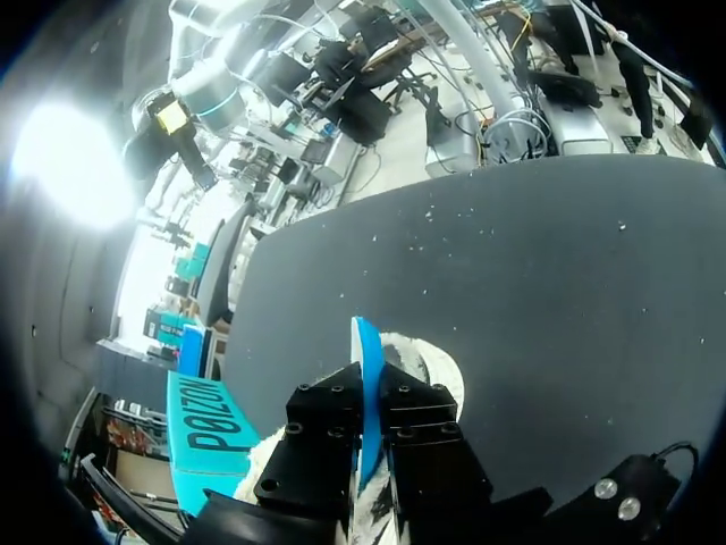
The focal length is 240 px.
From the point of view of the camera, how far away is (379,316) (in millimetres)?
220

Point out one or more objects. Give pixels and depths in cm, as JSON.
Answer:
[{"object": "insole", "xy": [363, 346], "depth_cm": 11.9}]

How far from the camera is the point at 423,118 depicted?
5.161 ft

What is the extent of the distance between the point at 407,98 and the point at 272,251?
2.341m

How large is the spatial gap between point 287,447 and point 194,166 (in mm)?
331

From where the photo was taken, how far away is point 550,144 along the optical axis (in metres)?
0.609

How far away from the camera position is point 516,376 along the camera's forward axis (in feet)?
0.406

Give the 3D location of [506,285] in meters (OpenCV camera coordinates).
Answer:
(0.092, 0.003, 0.149)

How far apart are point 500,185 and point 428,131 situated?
854mm

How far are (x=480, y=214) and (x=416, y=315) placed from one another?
3.96 inches

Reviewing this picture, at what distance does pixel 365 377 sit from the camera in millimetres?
108

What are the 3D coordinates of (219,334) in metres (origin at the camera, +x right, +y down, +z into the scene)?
(-0.808, 0.277, 1.042)

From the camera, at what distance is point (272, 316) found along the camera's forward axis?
379mm

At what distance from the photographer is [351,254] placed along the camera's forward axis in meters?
0.281

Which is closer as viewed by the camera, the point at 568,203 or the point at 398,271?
the point at 568,203

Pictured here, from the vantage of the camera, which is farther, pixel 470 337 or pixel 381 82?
pixel 381 82

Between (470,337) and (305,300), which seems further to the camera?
(305,300)

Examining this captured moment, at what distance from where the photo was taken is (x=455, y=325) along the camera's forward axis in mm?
166
